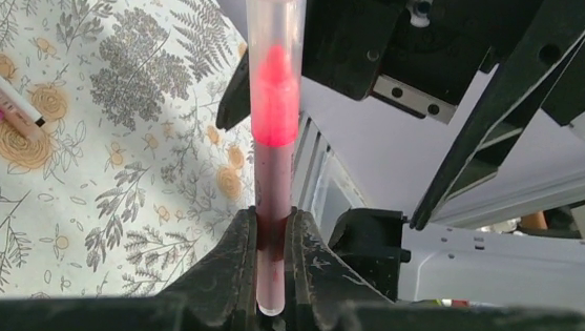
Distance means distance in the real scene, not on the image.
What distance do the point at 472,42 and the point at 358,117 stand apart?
503 mm

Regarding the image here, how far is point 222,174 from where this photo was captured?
0.485 meters

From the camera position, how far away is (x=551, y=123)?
2.143ft

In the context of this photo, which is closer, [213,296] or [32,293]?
[213,296]

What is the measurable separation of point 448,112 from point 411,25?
0.047 metres

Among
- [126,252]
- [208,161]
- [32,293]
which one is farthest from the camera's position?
[208,161]

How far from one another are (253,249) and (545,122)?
66.9cm

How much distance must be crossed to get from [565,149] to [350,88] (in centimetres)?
57.6

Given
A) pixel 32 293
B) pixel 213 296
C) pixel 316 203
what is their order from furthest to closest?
pixel 316 203
pixel 32 293
pixel 213 296

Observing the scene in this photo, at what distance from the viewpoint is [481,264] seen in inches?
14.95

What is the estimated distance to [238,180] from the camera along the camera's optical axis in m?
0.509

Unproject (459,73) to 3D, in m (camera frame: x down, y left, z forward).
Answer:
(-0.045, -0.081, 0.221)

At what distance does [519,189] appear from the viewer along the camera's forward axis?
0.727 m

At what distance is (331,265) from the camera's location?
0.310 feet

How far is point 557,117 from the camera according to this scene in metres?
0.287

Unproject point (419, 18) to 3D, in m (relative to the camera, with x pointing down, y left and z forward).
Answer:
(-0.071, -0.061, 0.217)

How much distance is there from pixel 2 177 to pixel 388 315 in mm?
324

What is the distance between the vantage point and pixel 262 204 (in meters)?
0.127

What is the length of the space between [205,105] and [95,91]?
143 millimetres

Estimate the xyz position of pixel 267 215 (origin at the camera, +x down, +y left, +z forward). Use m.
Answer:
(0.014, 0.007, 0.128)

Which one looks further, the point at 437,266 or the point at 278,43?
the point at 437,266

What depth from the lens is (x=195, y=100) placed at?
0.493m
